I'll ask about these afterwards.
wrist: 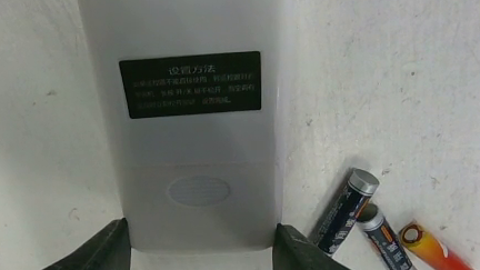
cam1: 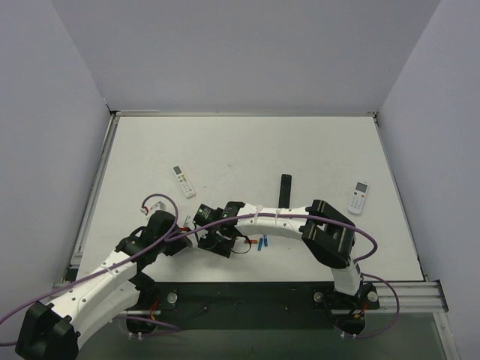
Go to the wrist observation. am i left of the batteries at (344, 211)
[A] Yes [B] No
[A]
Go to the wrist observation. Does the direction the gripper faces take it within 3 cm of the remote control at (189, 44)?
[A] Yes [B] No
[B]
